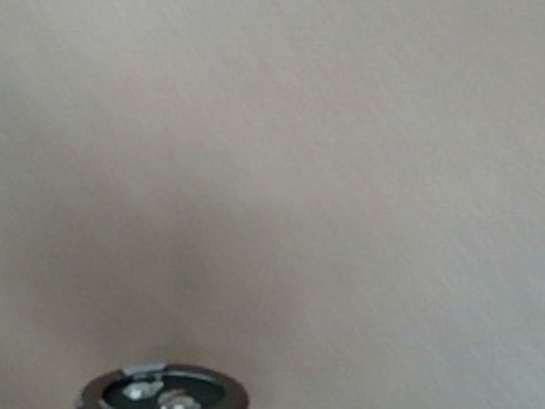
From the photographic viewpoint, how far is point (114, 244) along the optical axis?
176 millimetres

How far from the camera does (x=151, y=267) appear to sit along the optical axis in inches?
6.98

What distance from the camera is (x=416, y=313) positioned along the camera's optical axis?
0.598 ft

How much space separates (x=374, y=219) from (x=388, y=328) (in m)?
0.025

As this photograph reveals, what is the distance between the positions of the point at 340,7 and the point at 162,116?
0.044 metres

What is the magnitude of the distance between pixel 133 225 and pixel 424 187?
63 mm

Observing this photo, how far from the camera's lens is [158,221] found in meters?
0.176

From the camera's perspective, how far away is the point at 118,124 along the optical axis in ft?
0.565

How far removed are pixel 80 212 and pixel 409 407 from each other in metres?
0.086

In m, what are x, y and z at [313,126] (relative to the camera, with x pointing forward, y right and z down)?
(0.175, 0.008, -0.016)

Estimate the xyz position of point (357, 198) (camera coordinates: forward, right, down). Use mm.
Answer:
(177, 18, -1)

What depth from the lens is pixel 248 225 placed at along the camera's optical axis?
177 mm

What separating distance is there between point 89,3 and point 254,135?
0.044 m

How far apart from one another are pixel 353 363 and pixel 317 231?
0.031 m

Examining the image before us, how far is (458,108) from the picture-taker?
0.176m

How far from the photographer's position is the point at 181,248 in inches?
6.97

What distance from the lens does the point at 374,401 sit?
0.607ft

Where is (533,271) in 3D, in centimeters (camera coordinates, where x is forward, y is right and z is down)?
(18.2, 5.7, 1.5)
